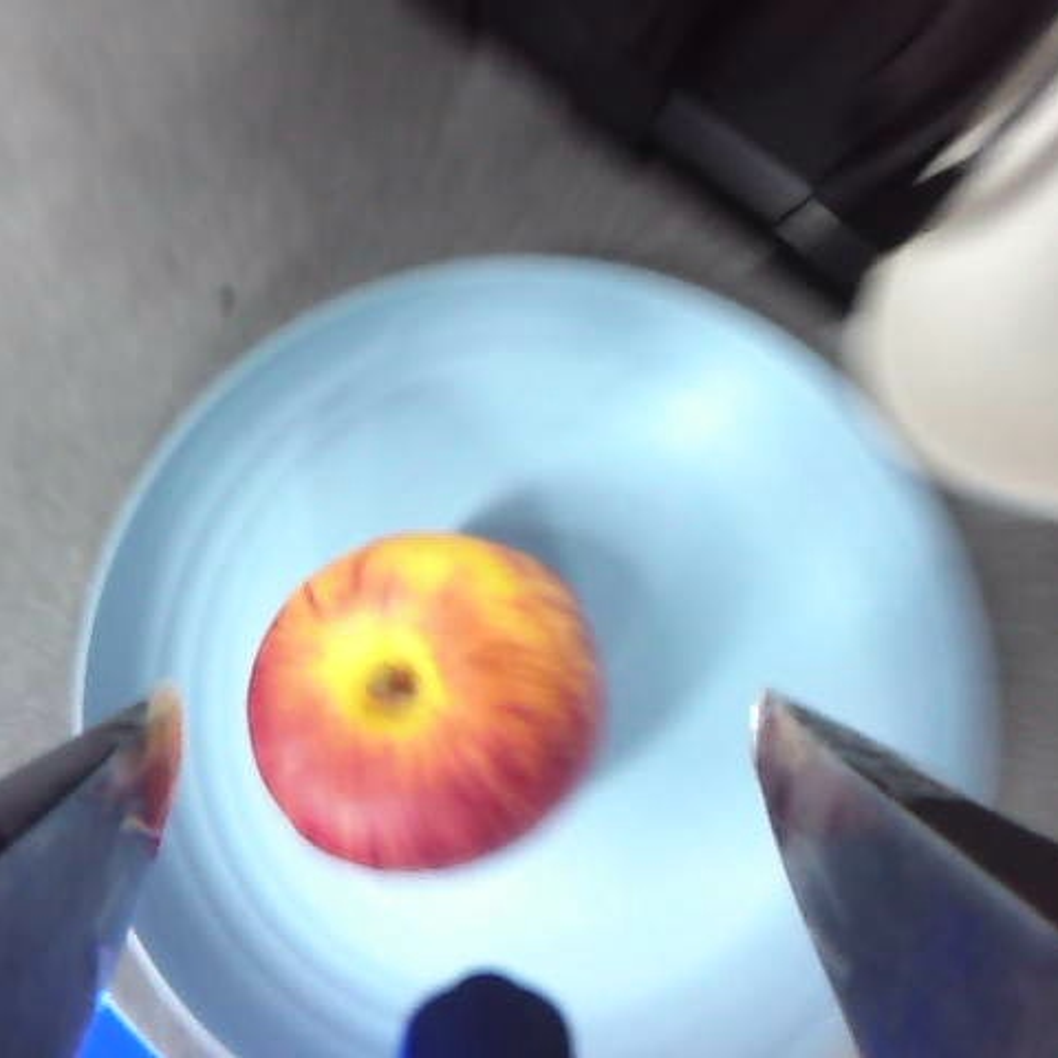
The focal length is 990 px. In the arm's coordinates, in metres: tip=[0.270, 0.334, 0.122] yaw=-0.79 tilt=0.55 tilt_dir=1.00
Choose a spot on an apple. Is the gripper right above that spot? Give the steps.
Apple: pixel (422, 695)
Spot straight below the gripper: (501, 711)
Offset right in the image ≈ -0.016 m
Offset up in the image ≈ 0.003 m
Image right, in the arm's axes = (cos(yaw), sin(yaw)) = (cos(-0.79), sin(-0.79)) = (0.704, -0.710)
Image up, in the arm's axes = (-sin(yaw), cos(yaw)) = (0.710, 0.704)
Move = offset right * image right + offset up * image up = -0.016 * (0.704, -0.710) + 0.003 * (0.710, 0.704) = (-0.009, 0.013) m
Goal = tip + move = (0.270, 0.334) + (-0.009, 0.013) = (0.261, 0.347) m
Distance to move = sqrt((-0.009)^2 + 0.013^2) = 0.016 m
Lined up (within 0.02 m)? 0.016 < 0.02, so yes
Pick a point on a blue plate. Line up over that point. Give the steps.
Blue plate: pixel (741, 508)
Spot straight below the gripper: (501, 711)
Offset right in the image ≈ 0.051 m
Offset up in the image ≈ 0.047 m
Image right, in the arm's axes = (cos(yaw), sin(yaw)) = (cos(-0.79), sin(-0.79)) = (0.704, -0.710)
Image up, in the arm's axes = (-sin(yaw), cos(yaw)) = (0.710, 0.704)
Move = offset right * image right + offset up * image up = 0.051 * (0.704, -0.710) + 0.047 * (0.710, 0.704) = (0.069, -0.003) m
Goal = tip + move = (0.270, 0.334) + (0.069, -0.003) = (0.339, 0.331) m
Distance to move = sqrt(0.069^2 + (-0.003)^2) = 0.069 m
Lined up already (within 0.02 m)? 0.069 >= 0.02, so no
